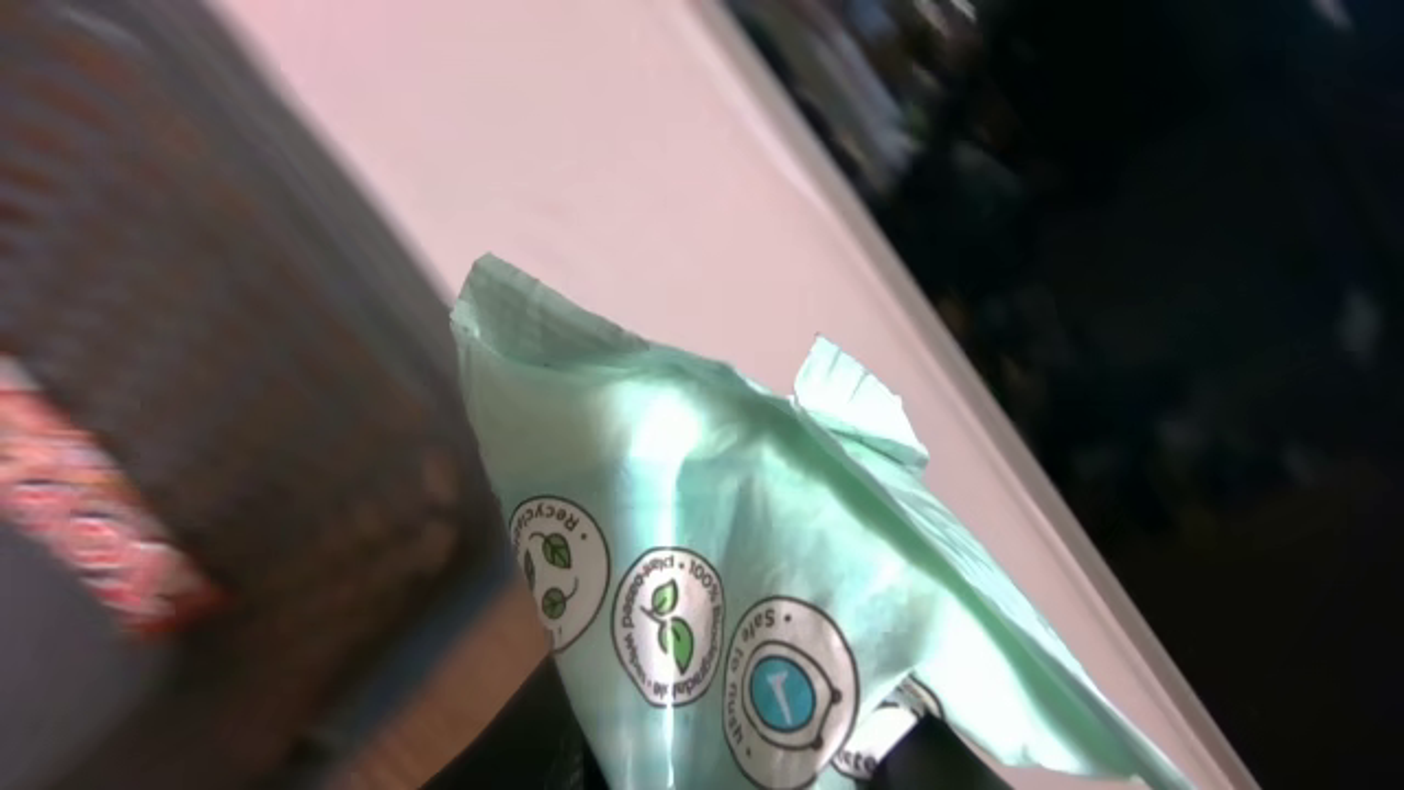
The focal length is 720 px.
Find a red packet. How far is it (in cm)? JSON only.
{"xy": [91, 516], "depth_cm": 34.7}
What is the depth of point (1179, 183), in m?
0.57
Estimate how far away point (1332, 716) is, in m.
0.71
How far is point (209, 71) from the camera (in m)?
0.27
